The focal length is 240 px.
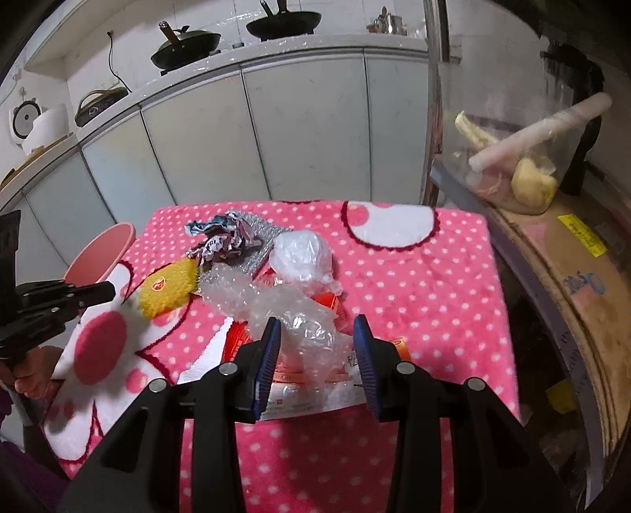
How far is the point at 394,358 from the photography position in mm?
85

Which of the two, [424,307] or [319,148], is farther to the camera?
[319,148]

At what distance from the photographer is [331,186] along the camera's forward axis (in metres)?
0.905

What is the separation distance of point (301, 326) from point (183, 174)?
901mm

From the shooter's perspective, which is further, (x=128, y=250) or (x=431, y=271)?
(x=128, y=250)

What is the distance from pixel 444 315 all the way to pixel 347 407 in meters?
0.117

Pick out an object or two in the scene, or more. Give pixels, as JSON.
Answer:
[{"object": "clear bubble wrap", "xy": [292, 316]}]

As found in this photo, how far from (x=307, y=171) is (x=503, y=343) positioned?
82.7 cm

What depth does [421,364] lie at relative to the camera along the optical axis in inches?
6.42

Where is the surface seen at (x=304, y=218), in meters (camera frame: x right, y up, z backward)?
(-0.014, 0.051, -0.296)

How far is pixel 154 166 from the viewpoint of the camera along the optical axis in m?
0.731

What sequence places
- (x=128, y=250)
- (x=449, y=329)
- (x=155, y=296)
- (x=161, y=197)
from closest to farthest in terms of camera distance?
(x=449, y=329) → (x=155, y=296) → (x=128, y=250) → (x=161, y=197)

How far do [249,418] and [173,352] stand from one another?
17.8cm

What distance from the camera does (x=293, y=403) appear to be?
0.135 m

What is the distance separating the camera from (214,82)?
572mm

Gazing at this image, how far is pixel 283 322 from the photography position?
0.123 m

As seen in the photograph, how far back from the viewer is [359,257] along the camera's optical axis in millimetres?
249

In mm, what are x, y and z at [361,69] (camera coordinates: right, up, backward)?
(145, 615, -596)
